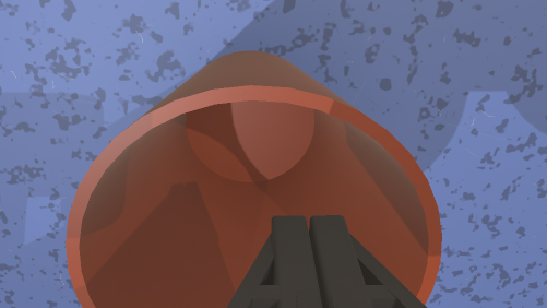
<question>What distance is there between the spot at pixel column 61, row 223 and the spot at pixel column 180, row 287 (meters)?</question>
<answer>The direct distance between the spot at pixel column 61, row 223 and the spot at pixel column 180, row 287 works out to 0.101m.</answer>
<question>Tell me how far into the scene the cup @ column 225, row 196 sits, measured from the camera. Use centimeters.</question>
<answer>From the lens, the cup @ column 225, row 196 is about 19.5cm away.</answer>
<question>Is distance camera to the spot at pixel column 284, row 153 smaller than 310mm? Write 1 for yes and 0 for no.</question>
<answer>1</answer>
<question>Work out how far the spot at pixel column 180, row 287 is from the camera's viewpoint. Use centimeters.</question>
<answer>The depth of the spot at pixel column 180, row 287 is 14.4cm.</answer>
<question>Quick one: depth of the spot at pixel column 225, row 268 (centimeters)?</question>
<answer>From the viewpoint of this photo, the spot at pixel column 225, row 268 is 16.0cm away.</answer>
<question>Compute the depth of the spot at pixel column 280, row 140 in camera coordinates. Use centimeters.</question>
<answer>The spot at pixel column 280, row 140 lies at roughly 20.1cm from the camera.</answer>
